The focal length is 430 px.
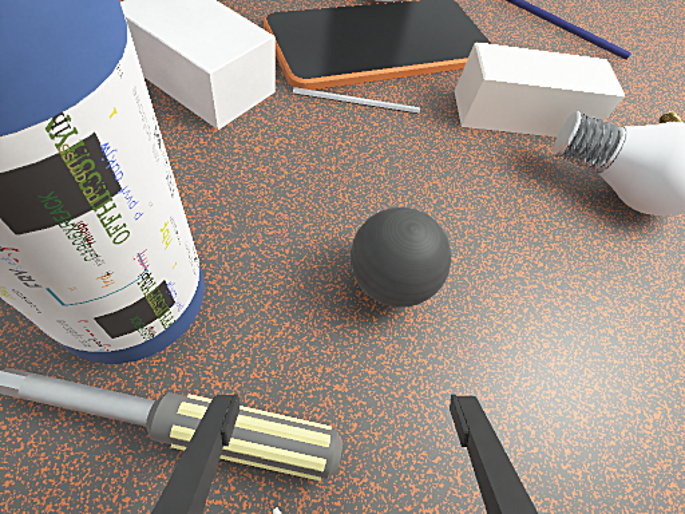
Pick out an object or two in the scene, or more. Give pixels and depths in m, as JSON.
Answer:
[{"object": "screwdriver", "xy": [182, 418], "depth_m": 0.144}, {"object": "phone", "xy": [371, 42], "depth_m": 0.284}, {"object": "bottle", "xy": [88, 188], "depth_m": 0.093}, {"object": "bulb", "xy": [630, 159], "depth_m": 0.220}, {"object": "ball", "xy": [400, 257], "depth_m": 0.162}, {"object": "block", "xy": [202, 55], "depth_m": 0.212}]

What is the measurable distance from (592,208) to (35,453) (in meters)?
0.282

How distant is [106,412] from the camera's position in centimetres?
14.7

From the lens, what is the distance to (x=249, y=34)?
22.5 centimetres

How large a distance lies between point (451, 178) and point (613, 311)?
0.345 feet

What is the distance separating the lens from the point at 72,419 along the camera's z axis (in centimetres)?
15.5

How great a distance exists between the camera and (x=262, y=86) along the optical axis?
9.65 inches

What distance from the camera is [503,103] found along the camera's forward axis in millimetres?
248

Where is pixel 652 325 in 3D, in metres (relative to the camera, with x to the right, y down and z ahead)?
(0.150, 0.033, 0.208)

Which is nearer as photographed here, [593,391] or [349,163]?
[593,391]

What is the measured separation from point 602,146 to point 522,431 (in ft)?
0.498

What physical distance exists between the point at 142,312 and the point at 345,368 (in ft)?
0.267

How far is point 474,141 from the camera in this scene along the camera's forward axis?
0.260m

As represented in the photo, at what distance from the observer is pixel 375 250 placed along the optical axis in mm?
166

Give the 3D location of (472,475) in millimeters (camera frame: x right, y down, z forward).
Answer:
(50, 83, 163)

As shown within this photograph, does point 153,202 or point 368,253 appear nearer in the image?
point 153,202

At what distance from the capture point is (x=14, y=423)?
0.152 m

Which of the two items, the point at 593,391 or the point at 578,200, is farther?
the point at 578,200
